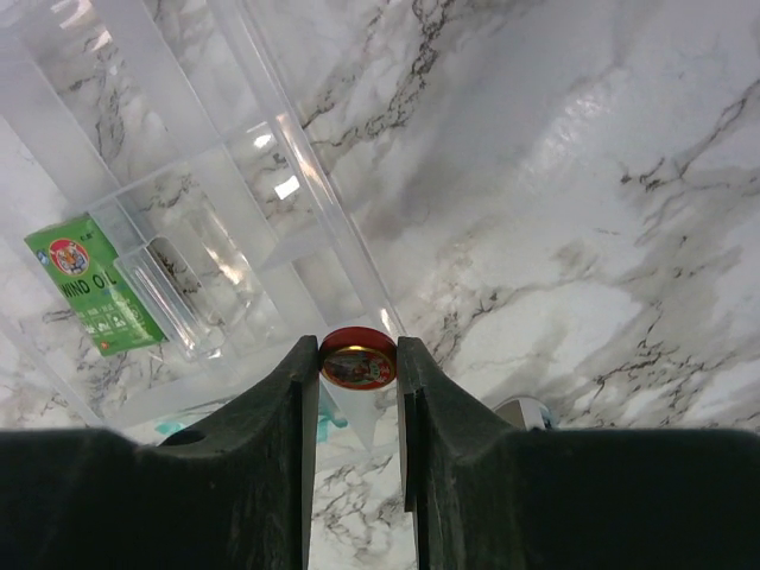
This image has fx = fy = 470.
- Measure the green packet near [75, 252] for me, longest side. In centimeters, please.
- Maybe 5.6 centimeters.
